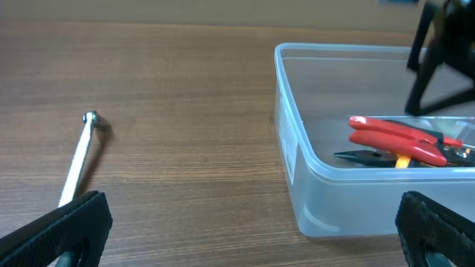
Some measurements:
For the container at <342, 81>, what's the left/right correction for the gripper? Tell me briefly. That's 102 mm right.
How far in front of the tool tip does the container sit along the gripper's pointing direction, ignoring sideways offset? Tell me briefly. The container is 263 mm ahead.
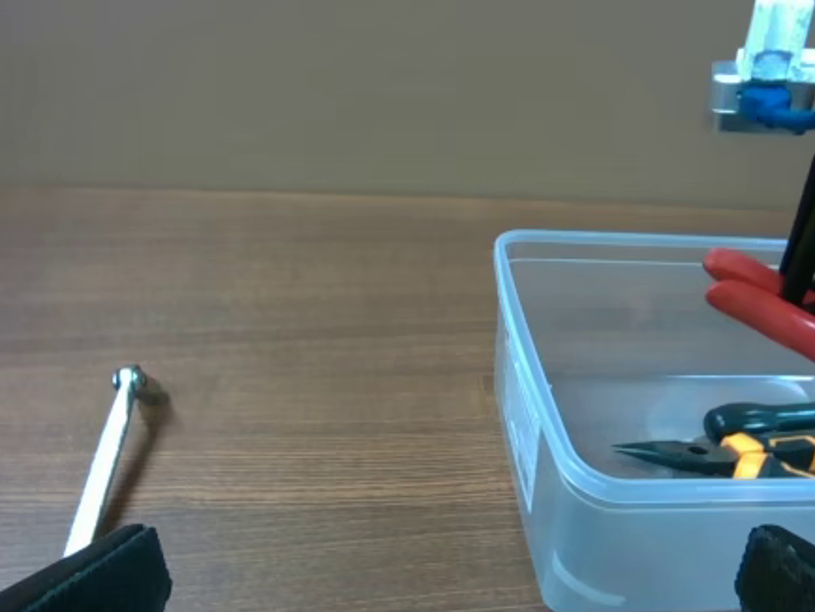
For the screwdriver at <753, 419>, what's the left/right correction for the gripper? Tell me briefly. That's 167 mm right.
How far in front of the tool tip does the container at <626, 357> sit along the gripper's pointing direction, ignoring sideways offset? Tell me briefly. The container is 269 mm ahead.
